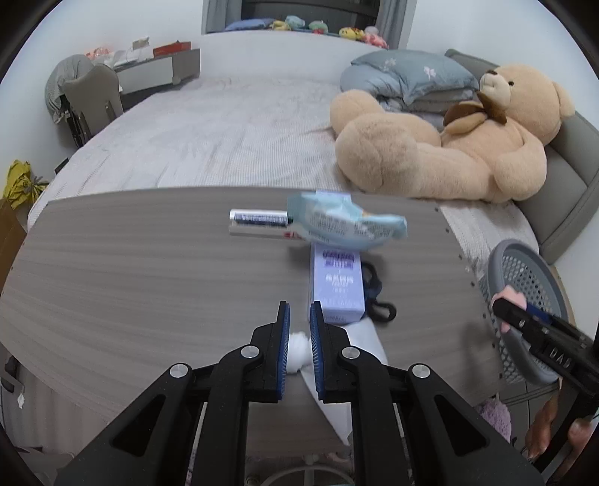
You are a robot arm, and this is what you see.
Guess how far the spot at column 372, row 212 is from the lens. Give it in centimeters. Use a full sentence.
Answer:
The z-distance from the camera to the spot at column 372, row 212 is 30.3 cm.
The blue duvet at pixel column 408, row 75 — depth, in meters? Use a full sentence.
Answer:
The range from the camera to the blue duvet at pixel column 408, row 75 is 0.726 m.
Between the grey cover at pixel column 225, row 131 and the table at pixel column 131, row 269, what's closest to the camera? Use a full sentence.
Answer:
Of the table at pixel column 131, row 269 and the grey cover at pixel column 225, row 131, the one nearer the lens is the table.
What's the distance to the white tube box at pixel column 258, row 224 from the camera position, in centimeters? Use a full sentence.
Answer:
The range from the camera to the white tube box at pixel column 258, row 224 is 24.9 cm.
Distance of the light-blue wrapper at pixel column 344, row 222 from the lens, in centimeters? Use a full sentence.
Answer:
The light-blue wrapper at pixel column 344, row 222 lies at roughly 17.0 cm from the camera.
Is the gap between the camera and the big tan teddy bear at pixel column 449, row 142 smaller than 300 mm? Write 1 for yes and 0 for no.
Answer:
0
